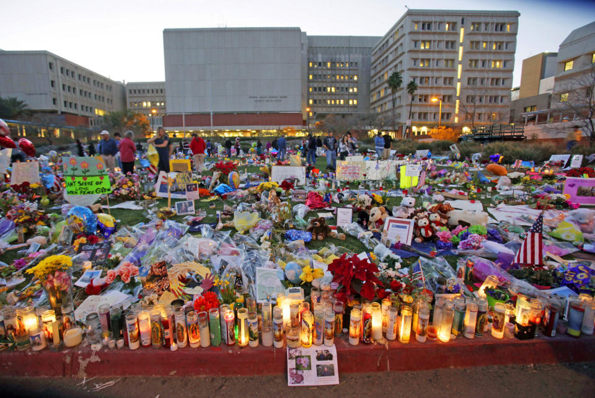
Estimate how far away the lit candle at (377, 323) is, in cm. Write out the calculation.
Opposite edges: (376, 302), (377, 341)
Physical size: about 33.1 cm
Size in pixels = sqrt((377 - 376)^2 + (341 - 302)^2) = 39 px
Focal length: about 300 px
Distance from the camera = focal length * physical size / size in pixels = 300 * 33.1 / 39 = 254.6 cm
